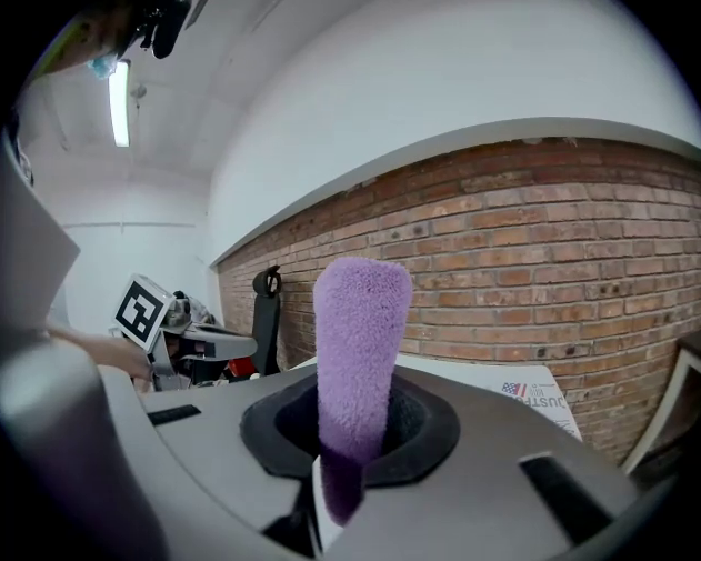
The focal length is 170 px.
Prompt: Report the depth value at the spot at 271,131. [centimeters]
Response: 85.5 centimeters

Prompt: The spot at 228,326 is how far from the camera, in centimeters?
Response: 224.5 centimeters

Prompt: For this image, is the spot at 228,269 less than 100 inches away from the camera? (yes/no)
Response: yes

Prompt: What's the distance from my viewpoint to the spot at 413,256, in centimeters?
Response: 55.2 centimeters

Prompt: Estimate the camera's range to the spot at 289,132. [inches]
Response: 28.6 inches

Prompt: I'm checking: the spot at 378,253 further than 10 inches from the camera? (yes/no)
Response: yes

